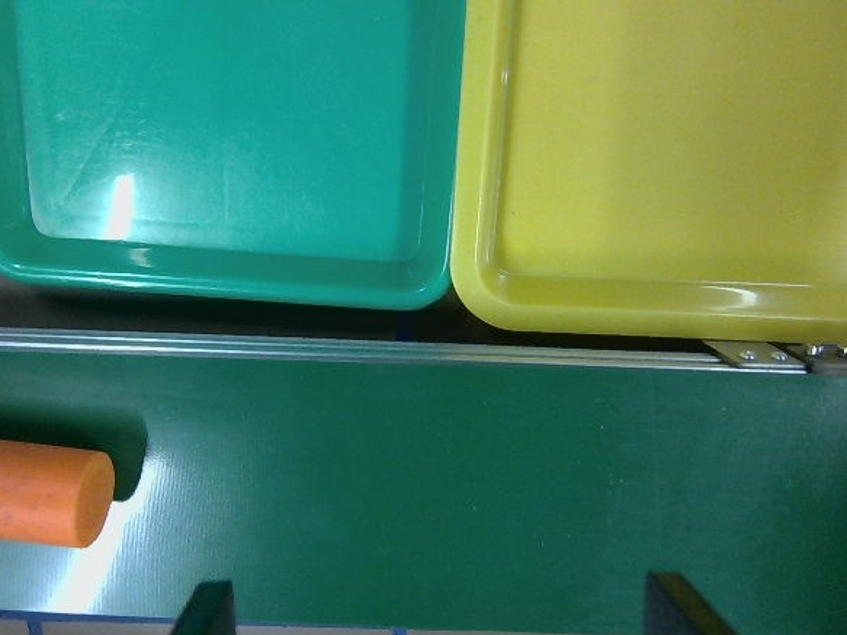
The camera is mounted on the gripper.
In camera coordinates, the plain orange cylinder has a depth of 30cm.
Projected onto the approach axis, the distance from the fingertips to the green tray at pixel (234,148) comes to 21cm.
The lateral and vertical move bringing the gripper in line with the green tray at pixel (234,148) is 9cm left and 14cm up.
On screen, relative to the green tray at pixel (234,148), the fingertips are lower.
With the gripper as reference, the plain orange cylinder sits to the left.
